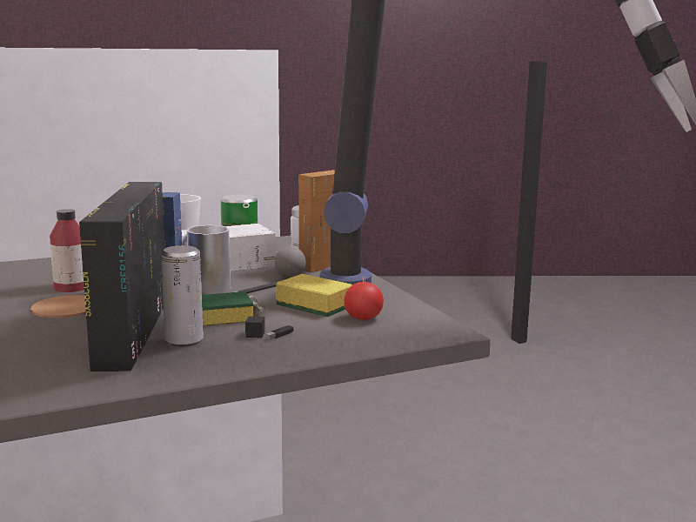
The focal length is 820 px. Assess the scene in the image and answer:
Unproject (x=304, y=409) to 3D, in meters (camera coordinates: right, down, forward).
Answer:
(-0.148, 0.510, 2.806)

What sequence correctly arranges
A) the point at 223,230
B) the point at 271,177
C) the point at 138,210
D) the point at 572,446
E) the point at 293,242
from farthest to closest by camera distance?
1. the point at 572,446
2. the point at 271,177
3. the point at 293,242
4. the point at 223,230
5. the point at 138,210

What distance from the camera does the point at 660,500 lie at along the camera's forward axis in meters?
2.27

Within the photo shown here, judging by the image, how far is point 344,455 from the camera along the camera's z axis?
2495mm

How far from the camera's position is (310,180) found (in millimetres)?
1469

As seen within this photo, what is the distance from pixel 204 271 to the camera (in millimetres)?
1363

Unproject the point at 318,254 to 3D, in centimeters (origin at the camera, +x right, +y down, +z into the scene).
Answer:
(-5.4, -1.2, 151.6)

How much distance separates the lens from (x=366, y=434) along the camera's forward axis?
8.630 ft

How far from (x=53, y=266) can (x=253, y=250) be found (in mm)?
354

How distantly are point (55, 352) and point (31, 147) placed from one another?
73.8 cm

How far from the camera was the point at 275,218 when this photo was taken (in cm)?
196.9

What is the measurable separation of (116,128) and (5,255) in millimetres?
356

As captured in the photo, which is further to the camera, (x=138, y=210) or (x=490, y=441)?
(x=490, y=441)

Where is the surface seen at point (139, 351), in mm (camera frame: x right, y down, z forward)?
(-282, 122, 1104)

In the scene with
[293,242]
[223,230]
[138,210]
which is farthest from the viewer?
[293,242]

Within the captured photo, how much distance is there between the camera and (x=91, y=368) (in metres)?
1.05

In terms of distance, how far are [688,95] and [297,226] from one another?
726 millimetres

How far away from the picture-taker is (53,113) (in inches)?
66.94

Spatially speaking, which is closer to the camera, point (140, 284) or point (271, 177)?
point (140, 284)

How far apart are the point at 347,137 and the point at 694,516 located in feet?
5.12

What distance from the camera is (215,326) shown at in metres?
1.22

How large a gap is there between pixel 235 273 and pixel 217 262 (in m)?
0.14
